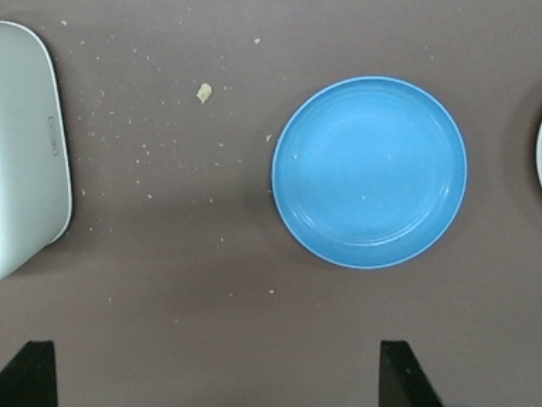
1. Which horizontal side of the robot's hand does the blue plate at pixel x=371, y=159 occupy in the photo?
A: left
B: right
B: right
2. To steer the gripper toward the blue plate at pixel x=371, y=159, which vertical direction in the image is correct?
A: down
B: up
B: up
